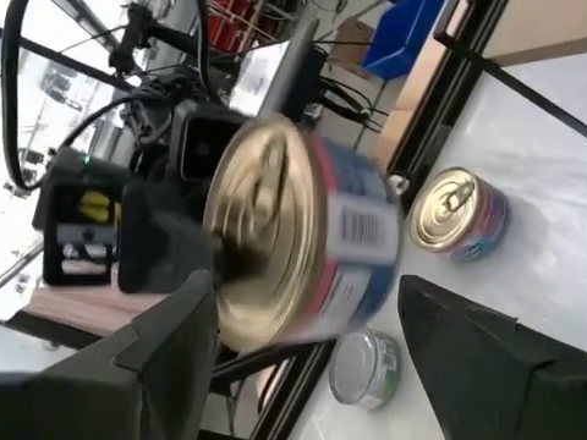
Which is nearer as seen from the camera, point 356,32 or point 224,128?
point 224,128

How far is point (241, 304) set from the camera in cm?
14.7

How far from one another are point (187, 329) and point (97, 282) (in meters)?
0.16

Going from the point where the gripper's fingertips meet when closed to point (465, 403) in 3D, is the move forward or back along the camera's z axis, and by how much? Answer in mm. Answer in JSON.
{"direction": "back", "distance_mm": 29}

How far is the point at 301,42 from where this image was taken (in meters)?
0.79

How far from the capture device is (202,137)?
0.24 m

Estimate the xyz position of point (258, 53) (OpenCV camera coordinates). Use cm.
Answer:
(-9.5, -44.8, 105.4)

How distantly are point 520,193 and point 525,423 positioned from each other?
13.54 inches

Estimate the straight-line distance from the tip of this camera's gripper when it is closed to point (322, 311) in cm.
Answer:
2.7

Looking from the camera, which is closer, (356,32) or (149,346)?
(149,346)

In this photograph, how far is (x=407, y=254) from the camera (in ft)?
1.54

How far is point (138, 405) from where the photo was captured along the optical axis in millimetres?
59

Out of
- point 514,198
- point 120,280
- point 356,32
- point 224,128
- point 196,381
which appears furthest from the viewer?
point 356,32

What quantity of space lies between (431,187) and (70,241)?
33.0 centimetres

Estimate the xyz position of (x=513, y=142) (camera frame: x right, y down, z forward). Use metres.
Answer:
(0.211, -0.075, 0.390)

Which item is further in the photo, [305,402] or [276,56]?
[276,56]

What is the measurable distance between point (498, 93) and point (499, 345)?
17.26 inches

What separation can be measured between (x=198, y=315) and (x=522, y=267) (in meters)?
0.32

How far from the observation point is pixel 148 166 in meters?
0.30

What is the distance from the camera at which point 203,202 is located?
9.11 inches

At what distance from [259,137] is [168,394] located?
10.0 centimetres

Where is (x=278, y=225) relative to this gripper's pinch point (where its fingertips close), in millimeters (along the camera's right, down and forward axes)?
(-10, -17, 27)

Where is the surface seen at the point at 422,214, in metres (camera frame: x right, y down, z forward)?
(0.129, -0.006, 0.403)

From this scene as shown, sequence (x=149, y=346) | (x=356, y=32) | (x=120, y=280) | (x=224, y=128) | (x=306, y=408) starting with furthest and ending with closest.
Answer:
1. (x=356, y=32)
2. (x=306, y=408)
3. (x=224, y=128)
4. (x=120, y=280)
5. (x=149, y=346)

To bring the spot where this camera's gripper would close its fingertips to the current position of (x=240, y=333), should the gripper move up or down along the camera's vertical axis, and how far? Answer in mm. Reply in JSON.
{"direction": "down", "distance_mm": 22}

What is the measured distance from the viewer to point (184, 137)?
0.770 ft

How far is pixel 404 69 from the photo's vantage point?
227.4 cm
